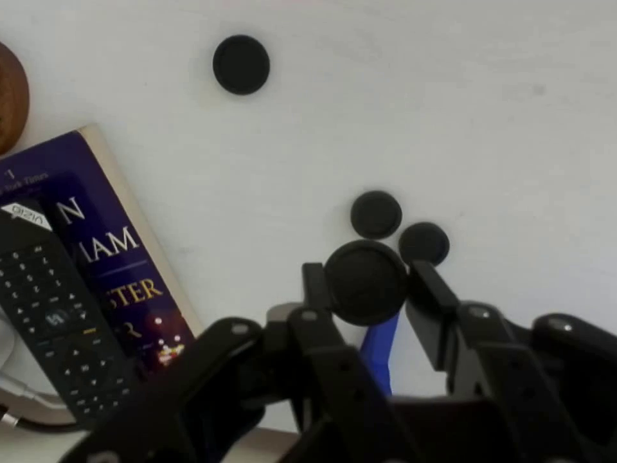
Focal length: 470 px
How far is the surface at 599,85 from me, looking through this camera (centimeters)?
~26.6 cm.

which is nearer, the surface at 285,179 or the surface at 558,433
The surface at 558,433.

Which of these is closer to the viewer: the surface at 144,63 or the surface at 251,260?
The surface at 144,63.

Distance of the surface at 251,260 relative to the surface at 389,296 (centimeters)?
~16.1 cm.

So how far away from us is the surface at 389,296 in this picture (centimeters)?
~16.4 cm.

